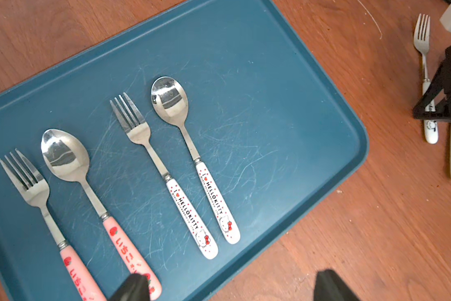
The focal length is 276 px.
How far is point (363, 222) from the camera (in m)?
0.312
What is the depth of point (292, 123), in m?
0.328
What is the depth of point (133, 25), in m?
0.336
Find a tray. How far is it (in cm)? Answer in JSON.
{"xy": [273, 49], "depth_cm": 35.1}
